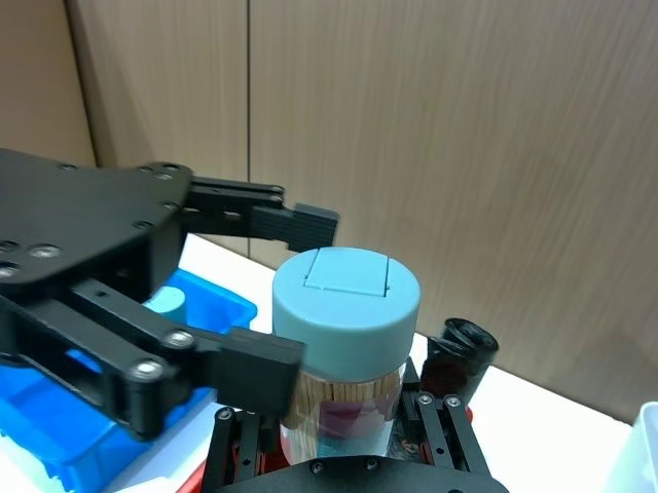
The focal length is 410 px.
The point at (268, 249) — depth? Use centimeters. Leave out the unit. 68.1
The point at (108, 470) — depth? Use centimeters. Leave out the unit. 34.7
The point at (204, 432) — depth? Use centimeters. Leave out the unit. 41.1
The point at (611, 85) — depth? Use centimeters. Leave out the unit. 36.7
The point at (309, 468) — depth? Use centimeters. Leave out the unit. 10.7
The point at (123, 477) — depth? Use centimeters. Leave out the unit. 36.2
